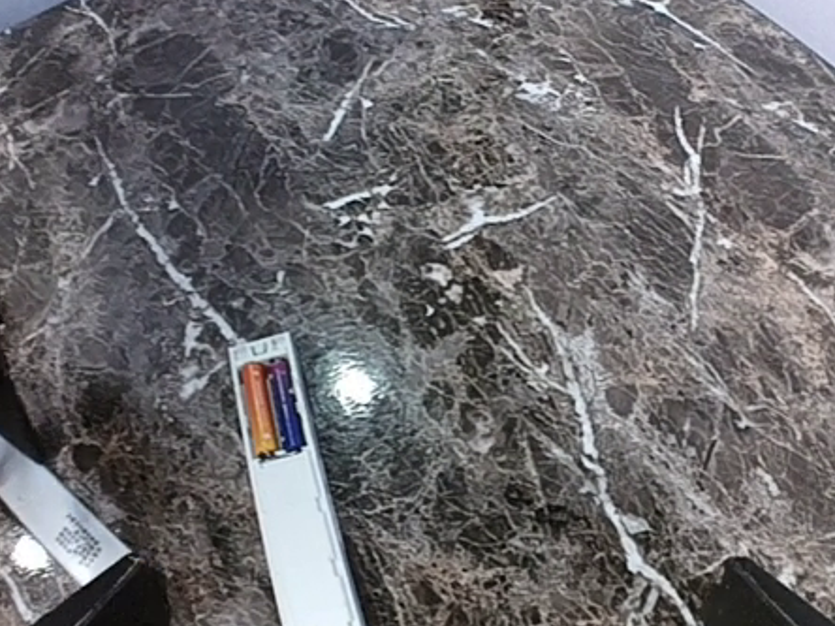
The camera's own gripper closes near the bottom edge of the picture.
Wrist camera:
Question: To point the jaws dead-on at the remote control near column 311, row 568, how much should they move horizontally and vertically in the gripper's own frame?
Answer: Left 4.8 centimeters, down 10.9 centimeters.

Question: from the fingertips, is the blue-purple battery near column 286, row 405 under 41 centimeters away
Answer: Yes.

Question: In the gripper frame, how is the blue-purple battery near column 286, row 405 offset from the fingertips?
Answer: Left 6.5 centimeters, down 7.7 centimeters, forward 15.4 centimeters.

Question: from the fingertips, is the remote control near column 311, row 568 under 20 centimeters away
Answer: Yes.

